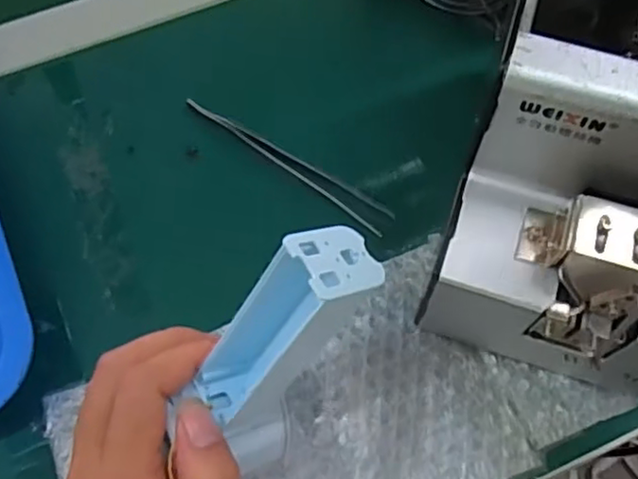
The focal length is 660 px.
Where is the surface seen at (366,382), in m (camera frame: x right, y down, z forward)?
(0.024, 0.071, 0.327)

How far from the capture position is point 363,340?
1.109 ft

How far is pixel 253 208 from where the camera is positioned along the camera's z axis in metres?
0.39

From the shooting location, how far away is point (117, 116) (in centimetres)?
41.2

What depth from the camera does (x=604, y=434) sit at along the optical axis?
1.083 feet

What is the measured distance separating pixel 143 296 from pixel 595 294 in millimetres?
233

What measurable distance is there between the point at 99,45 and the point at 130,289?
0.18 metres

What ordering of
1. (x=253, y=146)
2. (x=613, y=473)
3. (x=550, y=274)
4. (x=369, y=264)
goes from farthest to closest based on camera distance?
(x=613, y=473)
(x=253, y=146)
(x=550, y=274)
(x=369, y=264)

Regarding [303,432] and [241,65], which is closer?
[303,432]

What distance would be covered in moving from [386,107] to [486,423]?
20.4 cm

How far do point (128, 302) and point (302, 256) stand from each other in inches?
7.32

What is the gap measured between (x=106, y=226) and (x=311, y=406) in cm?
15.6

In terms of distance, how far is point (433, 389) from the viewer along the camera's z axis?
334 millimetres

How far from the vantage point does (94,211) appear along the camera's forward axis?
0.38 meters

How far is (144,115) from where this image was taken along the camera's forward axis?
1.352ft

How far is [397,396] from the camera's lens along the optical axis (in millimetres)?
329

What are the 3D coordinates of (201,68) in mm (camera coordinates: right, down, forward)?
(-77, -112, 432)

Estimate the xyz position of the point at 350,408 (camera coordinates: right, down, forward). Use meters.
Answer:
(0.015, 0.082, 0.321)

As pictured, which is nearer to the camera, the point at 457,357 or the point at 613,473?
the point at 457,357

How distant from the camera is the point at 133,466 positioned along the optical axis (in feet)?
0.80

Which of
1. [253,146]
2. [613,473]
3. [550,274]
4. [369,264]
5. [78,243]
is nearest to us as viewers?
[369,264]

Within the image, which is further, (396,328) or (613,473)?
(613,473)

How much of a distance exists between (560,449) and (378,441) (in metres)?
0.09
